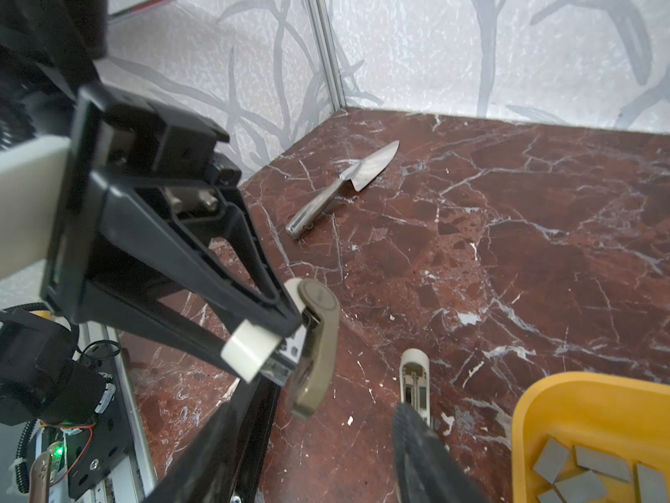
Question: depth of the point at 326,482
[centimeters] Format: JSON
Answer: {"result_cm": 24.8}

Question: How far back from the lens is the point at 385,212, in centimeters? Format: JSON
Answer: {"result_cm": 45.7}

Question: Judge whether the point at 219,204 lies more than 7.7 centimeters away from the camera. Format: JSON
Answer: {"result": true}

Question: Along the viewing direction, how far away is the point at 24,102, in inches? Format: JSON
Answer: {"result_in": 4.6}

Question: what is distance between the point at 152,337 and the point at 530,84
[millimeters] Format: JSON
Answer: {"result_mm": 643}

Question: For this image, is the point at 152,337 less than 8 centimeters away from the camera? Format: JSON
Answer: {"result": false}

